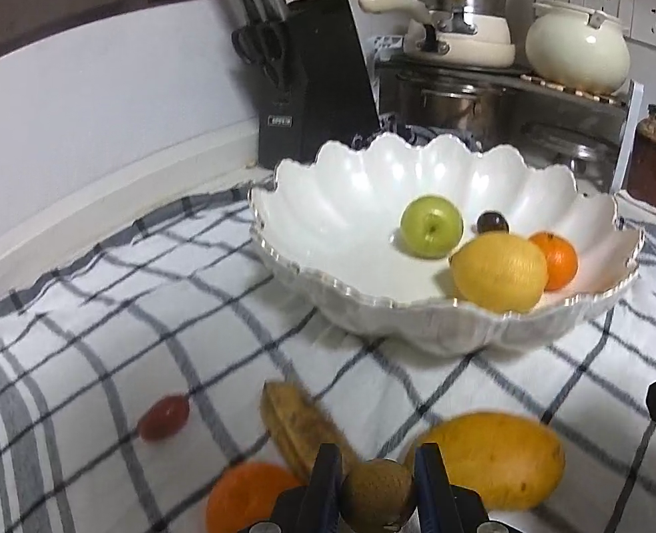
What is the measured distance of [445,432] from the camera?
0.542 ft

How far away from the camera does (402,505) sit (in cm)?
9.2

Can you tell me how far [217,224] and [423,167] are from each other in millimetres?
213

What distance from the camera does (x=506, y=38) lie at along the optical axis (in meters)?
0.522

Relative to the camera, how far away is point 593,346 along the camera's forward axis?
0.777 ft

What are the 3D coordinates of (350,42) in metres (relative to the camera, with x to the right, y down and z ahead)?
(0.020, -0.291, 0.472)

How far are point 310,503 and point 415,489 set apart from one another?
3.2cm

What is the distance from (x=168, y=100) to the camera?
0.458 metres

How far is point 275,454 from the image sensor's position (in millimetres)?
192

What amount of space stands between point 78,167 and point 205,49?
0.210 m

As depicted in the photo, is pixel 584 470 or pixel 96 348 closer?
pixel 584 470

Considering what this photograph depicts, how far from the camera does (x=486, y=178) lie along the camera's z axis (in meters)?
0.383

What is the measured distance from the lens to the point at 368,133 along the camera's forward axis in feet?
1.854

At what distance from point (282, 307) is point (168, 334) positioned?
0.086 m

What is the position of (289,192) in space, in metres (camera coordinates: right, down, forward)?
(-0.032, -0.062, 0.336)

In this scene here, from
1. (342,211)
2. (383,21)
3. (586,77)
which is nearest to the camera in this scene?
(342,211)

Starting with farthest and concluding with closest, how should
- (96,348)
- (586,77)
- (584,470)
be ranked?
(586,77) > (96,348) > (584,470)

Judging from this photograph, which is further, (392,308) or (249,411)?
(249,411)

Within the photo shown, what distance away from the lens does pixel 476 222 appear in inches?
13.50

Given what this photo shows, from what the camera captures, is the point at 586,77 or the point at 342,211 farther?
the point at 586,77

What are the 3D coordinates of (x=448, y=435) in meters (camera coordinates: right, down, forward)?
(0.052, 0.073, 0.163)

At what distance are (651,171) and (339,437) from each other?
542 mm

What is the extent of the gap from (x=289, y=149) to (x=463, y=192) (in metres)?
0.226
